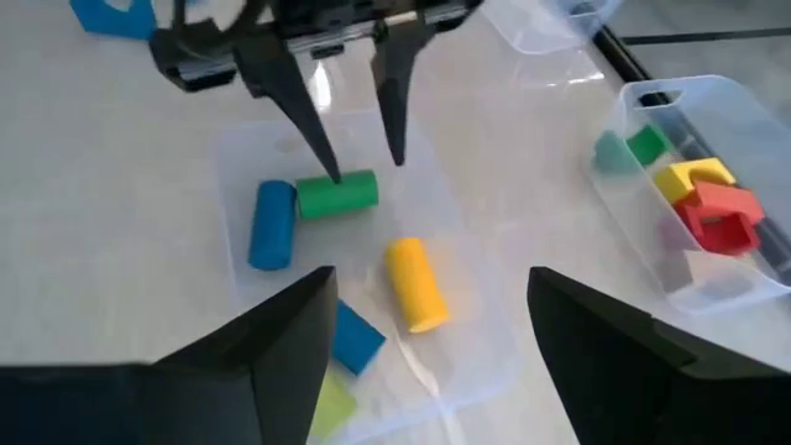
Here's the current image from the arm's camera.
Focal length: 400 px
The side-to-side move that centers the gripper on the blue cylinder seen at (272, 223) is 0.097 metres left.
Before approaching the blue block, the arm must first move 0.035 metres left and 0.097 metres down.
Considering the yellow cylinder seen at (414, 282) and the green cylinder seen at (336, 194), the one nearest the gripper tips turns out to be the yellow cylinder.
